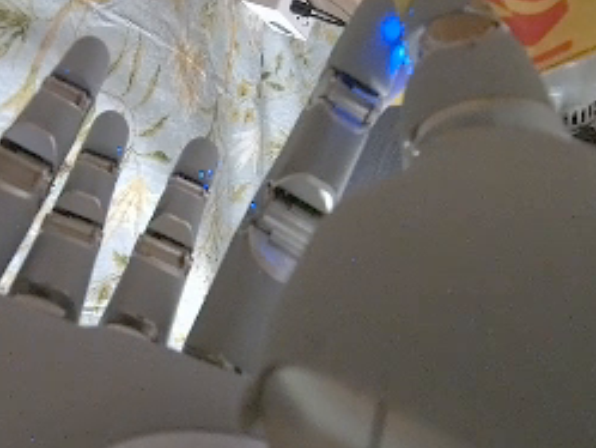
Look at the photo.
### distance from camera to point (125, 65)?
~56.4cm.

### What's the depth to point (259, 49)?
~91.2cm.

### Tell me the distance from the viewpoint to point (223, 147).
~85.5cm.

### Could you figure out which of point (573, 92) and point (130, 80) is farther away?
Point (130, 80).

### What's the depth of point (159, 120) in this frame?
~63.9cm.

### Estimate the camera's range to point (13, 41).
~43.8cm.

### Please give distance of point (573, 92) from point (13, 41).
~43.7cm.

